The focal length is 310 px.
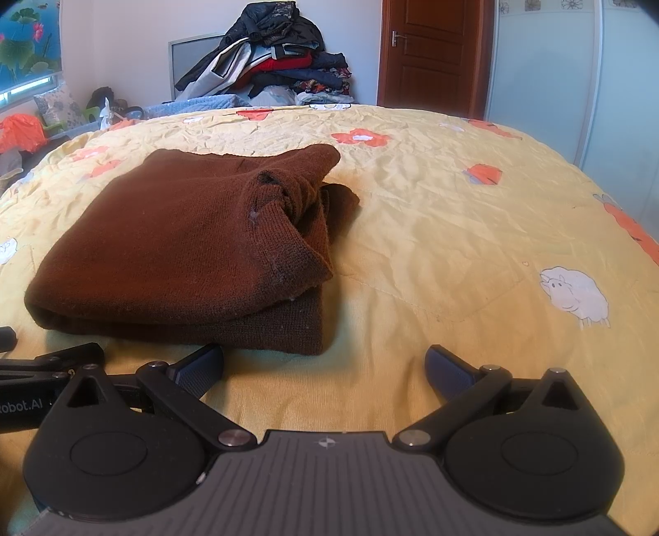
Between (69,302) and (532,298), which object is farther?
(532,298)

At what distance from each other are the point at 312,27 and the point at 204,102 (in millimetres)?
1430

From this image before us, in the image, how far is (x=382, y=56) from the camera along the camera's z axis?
194.7 centimetres

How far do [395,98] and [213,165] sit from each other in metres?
2.390

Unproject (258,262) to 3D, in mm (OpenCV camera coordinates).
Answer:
(-27, -5, 121)

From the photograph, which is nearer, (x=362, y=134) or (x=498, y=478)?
(x=498, y=478)

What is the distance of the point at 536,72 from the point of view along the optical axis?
766 millimetres

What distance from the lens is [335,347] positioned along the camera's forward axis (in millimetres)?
145

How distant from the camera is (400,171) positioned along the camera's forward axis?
334 mm

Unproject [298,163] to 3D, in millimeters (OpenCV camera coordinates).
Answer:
(-17, -67, 173)

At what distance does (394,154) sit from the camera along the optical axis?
38.1 centimetres

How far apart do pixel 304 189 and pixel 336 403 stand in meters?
0.109

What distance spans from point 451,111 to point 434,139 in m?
2.262

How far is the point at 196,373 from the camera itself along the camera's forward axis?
0.098 meters

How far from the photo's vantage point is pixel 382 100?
2.152m

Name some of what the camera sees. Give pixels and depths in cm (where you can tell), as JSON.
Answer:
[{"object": "bedspread", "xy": [474, 248], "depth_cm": 21.6}, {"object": "pale sliding wardrobe", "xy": [577, 74]}, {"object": "brown door", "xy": [433, 58], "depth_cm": 191.3}]

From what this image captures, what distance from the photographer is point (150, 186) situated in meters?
0.214
